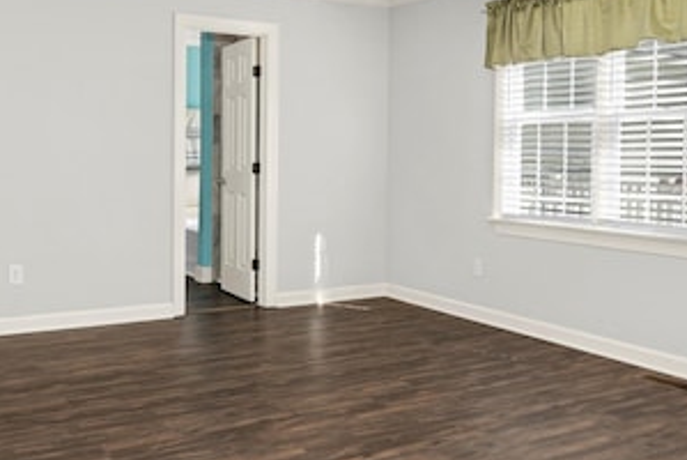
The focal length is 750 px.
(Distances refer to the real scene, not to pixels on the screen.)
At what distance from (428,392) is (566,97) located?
2.25 m

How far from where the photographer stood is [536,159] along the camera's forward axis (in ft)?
17.3

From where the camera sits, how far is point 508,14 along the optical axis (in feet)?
17.1

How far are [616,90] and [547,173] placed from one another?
0.75 m

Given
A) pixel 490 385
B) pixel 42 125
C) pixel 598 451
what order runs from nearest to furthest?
pixel 598 451 < pixel 490 385 < pixel 42 125

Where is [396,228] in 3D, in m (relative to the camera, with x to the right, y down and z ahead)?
(0.44, -0.03, 6.51)

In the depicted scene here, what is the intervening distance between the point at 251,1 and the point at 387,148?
1.74m

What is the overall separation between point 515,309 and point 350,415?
216 centimetres

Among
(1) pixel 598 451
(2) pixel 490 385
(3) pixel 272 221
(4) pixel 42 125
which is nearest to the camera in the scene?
(1) pixel 598 451

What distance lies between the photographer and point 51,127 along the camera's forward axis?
498 centimetres

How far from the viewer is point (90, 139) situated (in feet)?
16.8

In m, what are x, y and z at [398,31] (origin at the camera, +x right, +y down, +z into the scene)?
(0.46, -1.71, 6.34)

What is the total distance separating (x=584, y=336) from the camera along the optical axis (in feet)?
16.2

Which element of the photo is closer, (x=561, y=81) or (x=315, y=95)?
(x=561, y=81)

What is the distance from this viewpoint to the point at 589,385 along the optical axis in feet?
13.9

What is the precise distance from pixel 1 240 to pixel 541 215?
145 inches

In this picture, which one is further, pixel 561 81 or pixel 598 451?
pixel 561 81

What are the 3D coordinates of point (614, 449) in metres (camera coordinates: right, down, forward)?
(1.13, 0.91, 3.33)

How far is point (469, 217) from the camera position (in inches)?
227

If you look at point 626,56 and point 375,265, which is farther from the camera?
point 375,265

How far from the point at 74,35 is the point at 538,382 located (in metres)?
3.71

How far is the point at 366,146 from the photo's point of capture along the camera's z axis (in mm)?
6425

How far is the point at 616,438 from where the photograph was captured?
3468 millimetres
